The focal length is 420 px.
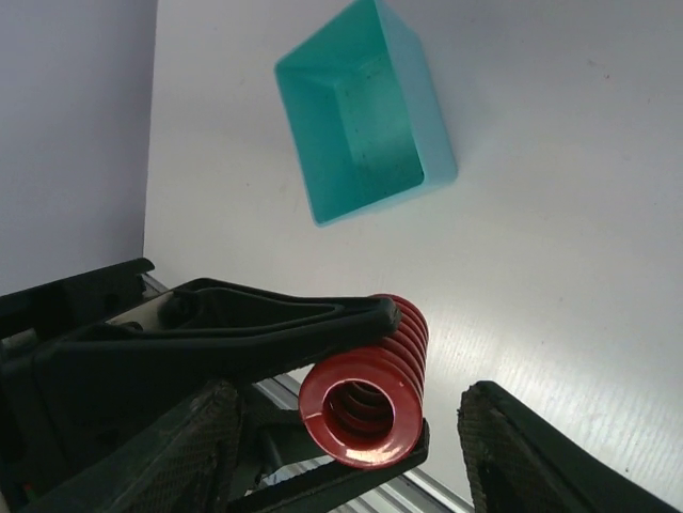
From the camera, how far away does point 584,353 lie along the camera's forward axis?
29.7cm

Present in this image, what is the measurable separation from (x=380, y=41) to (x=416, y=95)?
0.072 m

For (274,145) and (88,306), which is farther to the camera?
(274,145)

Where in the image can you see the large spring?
(367, 386)

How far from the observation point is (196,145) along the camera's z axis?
532 millimetres

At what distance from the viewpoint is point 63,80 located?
51.5 cm

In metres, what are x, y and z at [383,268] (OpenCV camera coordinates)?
(0.038, 0.010, 0.389)

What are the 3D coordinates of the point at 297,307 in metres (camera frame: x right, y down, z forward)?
(-0.015, 0.015, 0.132)

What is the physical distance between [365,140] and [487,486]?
337mm

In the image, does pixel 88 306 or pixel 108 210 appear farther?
pixel 108 210

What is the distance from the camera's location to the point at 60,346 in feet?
0.317

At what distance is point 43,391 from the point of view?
98mm

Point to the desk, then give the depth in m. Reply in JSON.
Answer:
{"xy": [556, 215], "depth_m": 0.297}

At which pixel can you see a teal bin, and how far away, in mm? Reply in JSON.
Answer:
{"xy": [369, 112], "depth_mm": 374}

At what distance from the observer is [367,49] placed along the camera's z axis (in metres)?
0.344

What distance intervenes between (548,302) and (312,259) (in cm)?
22.9

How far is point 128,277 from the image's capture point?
147 millimetres

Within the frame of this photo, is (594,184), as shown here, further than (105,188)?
No

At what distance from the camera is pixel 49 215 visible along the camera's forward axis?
22.16 inches

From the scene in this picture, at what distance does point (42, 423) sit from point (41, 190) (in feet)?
1.850
